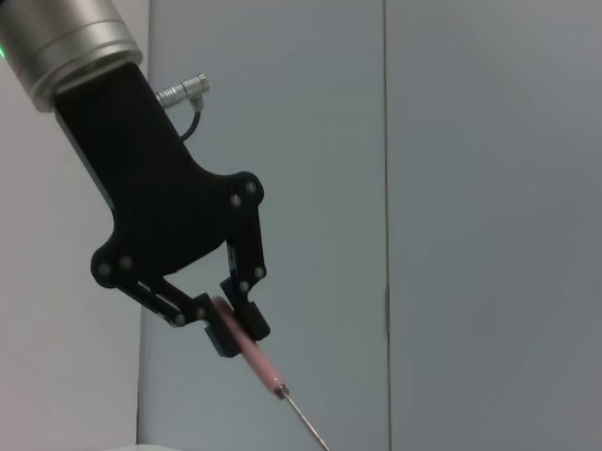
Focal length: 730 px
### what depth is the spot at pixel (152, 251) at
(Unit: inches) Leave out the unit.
11.7

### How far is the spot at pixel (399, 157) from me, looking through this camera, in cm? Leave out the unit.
73.3

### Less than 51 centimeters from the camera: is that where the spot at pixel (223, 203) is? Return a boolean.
True

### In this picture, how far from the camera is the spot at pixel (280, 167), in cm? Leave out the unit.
83.4

